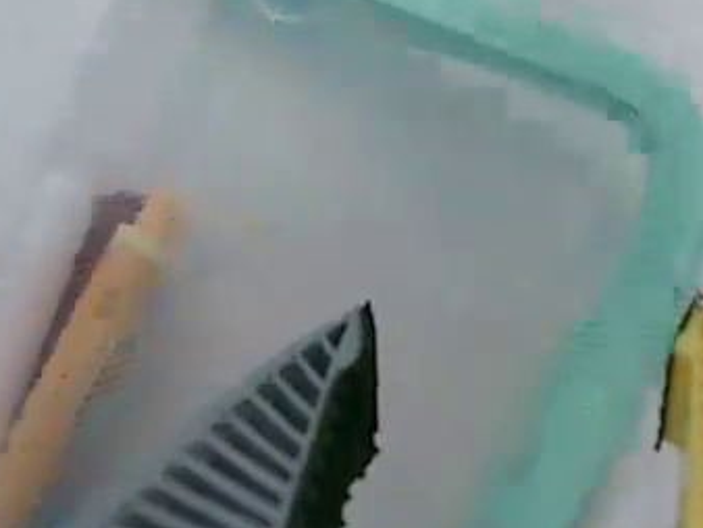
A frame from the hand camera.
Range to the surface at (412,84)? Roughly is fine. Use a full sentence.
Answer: In camera coordinates, the surface at (412,84) has a depth of 0.22 m.
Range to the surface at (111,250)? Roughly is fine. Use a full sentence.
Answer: In camera coordinates, the surface at (111,250) has a depth of 0.23 m.
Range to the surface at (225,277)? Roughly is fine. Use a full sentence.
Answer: In camera coordinates, the surface at (225,277) has a depth of 0.23 m.
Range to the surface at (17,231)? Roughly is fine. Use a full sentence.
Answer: In camera coordinates, the surface at (17,231) has a depth of 0.25 m.
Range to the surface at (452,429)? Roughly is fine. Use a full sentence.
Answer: In camera coordinates, the surface at (452,429) has a depth of 0.22 m.
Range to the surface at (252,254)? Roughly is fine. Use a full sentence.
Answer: In camera coordinates, the surface at (252,254) has a depth of 0.23 m.
